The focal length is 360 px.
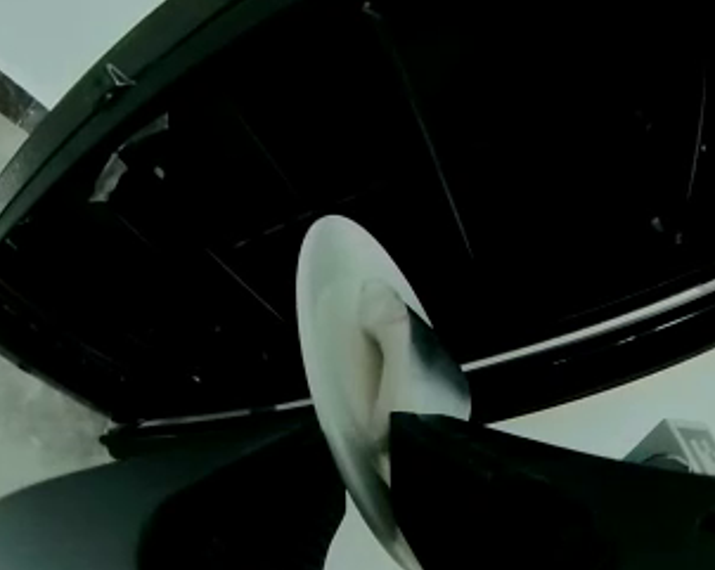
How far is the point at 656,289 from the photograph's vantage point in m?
0.282

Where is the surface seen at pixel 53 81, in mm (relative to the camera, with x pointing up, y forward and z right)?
(334, 443, -525)

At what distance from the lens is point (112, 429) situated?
0.547m

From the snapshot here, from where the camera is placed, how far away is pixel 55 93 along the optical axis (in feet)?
1.514

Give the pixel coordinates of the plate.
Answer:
[353,355]

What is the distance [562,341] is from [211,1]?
0.374 m

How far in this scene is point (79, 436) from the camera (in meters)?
0.504

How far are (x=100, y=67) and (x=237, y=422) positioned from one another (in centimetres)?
42.6

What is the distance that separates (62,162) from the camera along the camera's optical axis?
0.177m

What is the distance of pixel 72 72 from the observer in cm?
43.7

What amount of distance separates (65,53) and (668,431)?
2.692ft

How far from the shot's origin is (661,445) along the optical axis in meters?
0.147

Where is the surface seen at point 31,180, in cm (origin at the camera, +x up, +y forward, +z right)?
(6.5, 18.6, -22.0)

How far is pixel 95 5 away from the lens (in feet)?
1.181

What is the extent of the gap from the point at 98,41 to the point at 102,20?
0.127 ft
